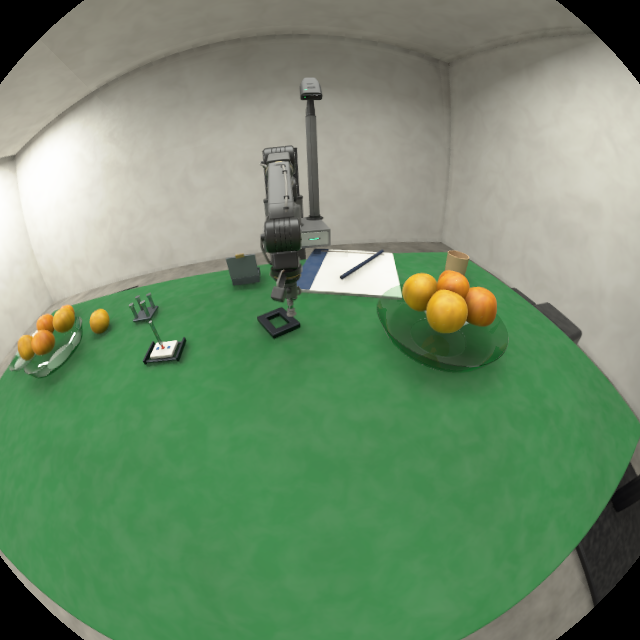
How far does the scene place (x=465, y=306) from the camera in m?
0.406

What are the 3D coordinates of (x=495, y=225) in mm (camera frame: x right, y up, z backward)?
(2376, 1280, -2460)

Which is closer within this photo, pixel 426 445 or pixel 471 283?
pixel 426 445

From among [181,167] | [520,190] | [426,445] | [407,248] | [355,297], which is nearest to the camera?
[426,445]

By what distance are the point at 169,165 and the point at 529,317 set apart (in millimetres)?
3923

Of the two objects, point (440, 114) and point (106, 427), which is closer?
point (106, 427)

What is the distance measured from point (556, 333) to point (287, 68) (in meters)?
3.821

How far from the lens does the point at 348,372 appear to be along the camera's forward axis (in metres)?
0.483

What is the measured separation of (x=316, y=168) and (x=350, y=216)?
2523 mm

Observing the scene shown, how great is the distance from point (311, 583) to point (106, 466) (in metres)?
0.415

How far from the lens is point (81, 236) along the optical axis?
7.971ft

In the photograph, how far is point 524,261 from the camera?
211.2 centimetres

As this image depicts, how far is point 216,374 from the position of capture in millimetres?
483

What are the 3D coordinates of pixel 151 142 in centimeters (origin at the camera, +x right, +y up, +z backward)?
(-232.7, 245.2, -207.0)

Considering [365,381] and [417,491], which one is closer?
[417,491]

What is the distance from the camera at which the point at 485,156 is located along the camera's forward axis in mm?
2195

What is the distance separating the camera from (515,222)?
2.104 m

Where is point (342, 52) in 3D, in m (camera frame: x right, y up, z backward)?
(0.309, 3.674, -1.783)

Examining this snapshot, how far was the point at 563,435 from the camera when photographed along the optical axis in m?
0.271

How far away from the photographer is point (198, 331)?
0.611 metres

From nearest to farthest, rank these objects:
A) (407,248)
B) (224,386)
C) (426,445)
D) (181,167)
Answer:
1. (426,445)
2. (224,386)
3. (181,167)
4. (407,248)

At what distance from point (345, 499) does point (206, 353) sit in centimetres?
44.6

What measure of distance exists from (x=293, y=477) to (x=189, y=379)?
12.45 inches
